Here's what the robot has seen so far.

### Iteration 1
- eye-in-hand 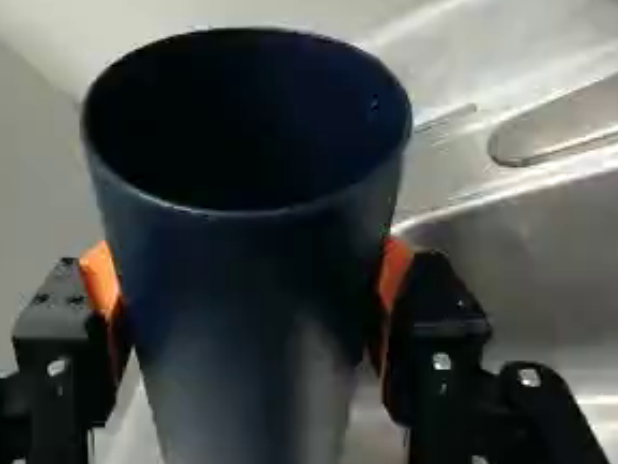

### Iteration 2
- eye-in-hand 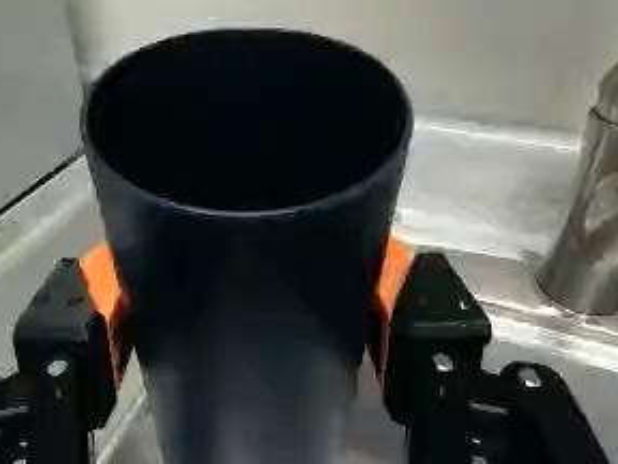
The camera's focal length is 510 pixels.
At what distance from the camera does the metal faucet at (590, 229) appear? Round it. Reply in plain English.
Close to 14 inches.
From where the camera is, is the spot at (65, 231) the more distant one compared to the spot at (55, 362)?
yes
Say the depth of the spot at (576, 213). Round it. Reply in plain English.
Somewhere near 15 inches.
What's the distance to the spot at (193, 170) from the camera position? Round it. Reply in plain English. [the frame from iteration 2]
About 6 inches from the camera.
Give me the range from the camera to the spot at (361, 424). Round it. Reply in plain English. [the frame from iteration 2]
Roughly 19 inches from the viewpoint.
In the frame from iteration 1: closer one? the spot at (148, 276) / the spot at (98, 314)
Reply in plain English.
That's the spot at (148, 276).
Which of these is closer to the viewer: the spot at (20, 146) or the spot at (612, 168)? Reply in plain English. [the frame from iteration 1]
The spot at (612, 168) is in front.
